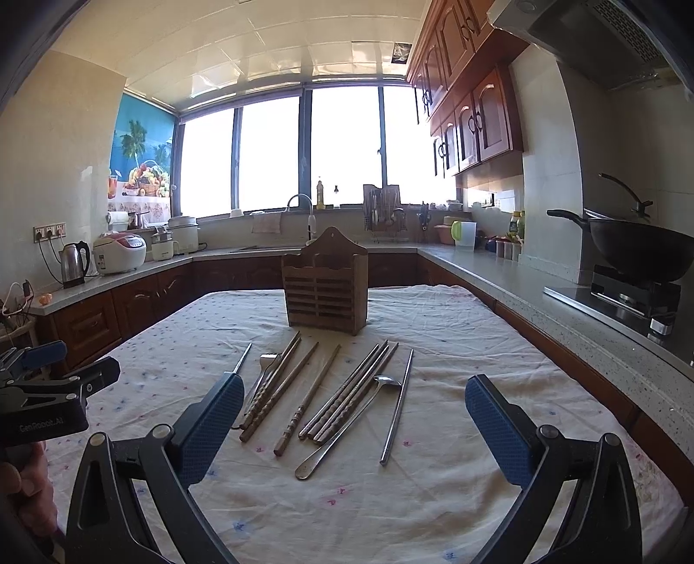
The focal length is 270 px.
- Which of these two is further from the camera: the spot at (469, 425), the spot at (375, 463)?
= spot at (469, 425)
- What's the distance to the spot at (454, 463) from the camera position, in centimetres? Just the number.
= 18.4
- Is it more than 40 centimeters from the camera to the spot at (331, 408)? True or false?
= False
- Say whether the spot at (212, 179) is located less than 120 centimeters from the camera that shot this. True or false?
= False
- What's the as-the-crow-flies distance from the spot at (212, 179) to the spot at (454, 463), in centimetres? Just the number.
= 267.6
